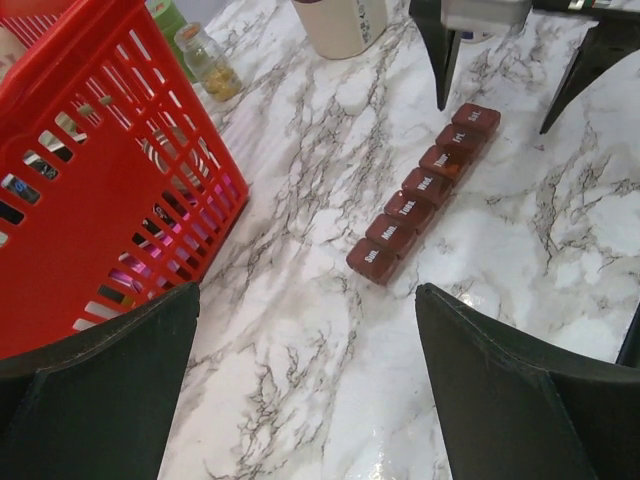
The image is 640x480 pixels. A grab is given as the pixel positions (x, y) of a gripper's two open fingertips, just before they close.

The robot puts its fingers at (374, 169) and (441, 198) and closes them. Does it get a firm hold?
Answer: No

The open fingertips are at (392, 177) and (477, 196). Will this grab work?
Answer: Yes

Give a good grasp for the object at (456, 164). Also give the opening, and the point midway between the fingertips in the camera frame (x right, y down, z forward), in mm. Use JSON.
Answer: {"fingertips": [[400, 183], [458, 208]], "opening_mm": 63, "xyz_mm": [98, -46, 365]}

